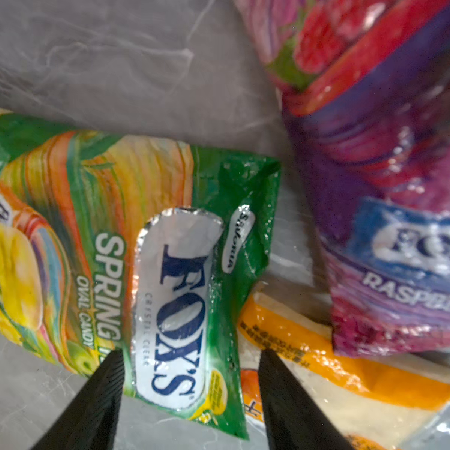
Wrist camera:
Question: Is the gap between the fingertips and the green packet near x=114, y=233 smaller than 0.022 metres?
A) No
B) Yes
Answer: A

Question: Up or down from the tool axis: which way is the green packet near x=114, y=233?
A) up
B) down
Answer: A

